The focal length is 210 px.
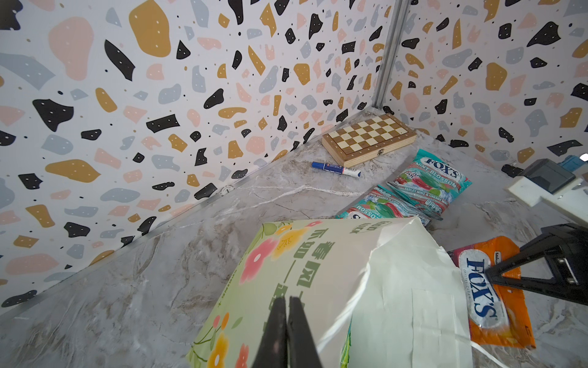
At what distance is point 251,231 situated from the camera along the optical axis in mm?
464

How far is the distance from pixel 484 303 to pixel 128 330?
545 millimetres

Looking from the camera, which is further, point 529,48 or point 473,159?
point 473,159

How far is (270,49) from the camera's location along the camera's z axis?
43.6 centimetres

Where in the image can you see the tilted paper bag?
[318, 270]

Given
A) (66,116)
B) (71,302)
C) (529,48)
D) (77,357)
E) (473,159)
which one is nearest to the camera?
(66,116)

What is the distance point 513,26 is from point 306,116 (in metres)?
0.482

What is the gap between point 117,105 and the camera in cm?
33.6

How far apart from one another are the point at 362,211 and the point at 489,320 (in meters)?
0.241

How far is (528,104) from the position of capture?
0.484m

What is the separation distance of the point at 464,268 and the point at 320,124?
50.6 centimetres

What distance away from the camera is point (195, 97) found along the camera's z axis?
402 millimetres

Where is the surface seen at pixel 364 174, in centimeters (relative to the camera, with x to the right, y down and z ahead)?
(19.7, -4.2, 54.7)

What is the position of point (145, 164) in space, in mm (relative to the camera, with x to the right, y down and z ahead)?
(-291, -51, 414)

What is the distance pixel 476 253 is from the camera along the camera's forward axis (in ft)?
0.932

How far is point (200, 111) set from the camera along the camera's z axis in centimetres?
42.2

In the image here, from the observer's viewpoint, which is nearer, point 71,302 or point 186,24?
point 186,24

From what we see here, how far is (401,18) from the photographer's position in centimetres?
58.0
